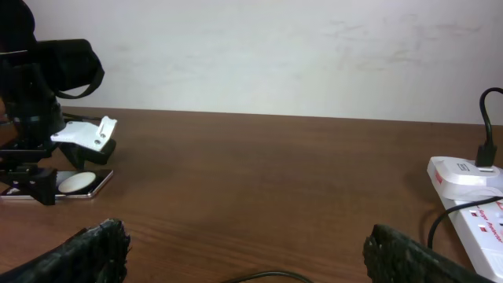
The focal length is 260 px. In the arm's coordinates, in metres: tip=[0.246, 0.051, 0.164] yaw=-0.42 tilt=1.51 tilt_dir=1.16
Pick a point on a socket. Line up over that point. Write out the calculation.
Socket: at (475, 216)
Where the gripper would land: below the picture
Gap right in the picture ≈ 0.238 m
Gap up in the picture ≈ 0.144 m
Picture right, in the arm's axes = (cos(yaw), sin(yaw)) = (cos(-0.42), sin(-0.42)) = (0.913, -0.408)
Picture up, in the arm's axes = (-sin(yaw), cos(yaw)) = (0.408, 0.913)
Move = gap right × picture right + gap up × picture up = 0.238 × (0.913, -0.408) + 0.144 × (0.408, 0.913) = (0.276, 0.034) m
Goal = tip + move = (0.246, 0.051) + (0.276, 0.034) = (0.522, 0.085) m
Length of the move = √(0.276² + 0.034²) = 0.278 m
Already lined up (within 0.02 m)? 0.278 ≥ 0.02, so no
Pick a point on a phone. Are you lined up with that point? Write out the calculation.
Phone: at (75, 183)
Where the gripper would land: below the picture
Gap right in the picture ≈ -0.309 m
Gap up in the picture ≈ 0.270 m
Picture right, in the arm's axes = (cos(yaw), sin(yaw)) = (cos(-0.42), sin(-0.42)) = (0.913, -0.408)
Picture up, in the arm's axes = (-sin(yaw), cos(yaw)) = (0.408, 0.913)
Move = gap right × picture right + gap up × picture up = -0.309 × (0.913, -0.408) + 0.270 × (0.408, 0.913) = (-0.172, 0.373) m
Goal = tip + move = (0.246, 0.051) + (-0.172, 0.373) = (0.074, 0.424) m
Length of the move = √((-0.172)² + 0.373²) = 0.411 m
Lined up (within 0.02 m)? 0.411 ≥ 0.02, so no
